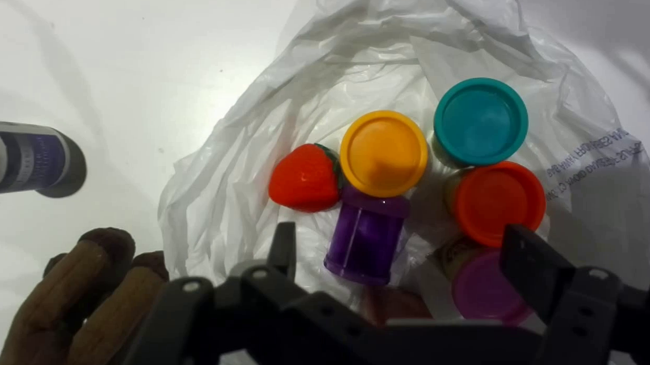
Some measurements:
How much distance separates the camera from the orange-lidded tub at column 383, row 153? around 22.7 cm
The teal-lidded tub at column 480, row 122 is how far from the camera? around 22.4 cm
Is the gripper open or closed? It's open
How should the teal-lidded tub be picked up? Grip it gently around its sides, taking care not to snag the plastic bag.
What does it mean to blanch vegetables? Boil briefly, then chill in ice water
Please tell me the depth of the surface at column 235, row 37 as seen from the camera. around 27.4 cm
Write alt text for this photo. A robot gripper reaches over a white plastic bag holding colourful lidded tubs and a red strawberry.
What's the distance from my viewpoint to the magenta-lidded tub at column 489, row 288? around 23.2 cm
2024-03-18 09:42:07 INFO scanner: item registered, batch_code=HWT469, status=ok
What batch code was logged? HWT469
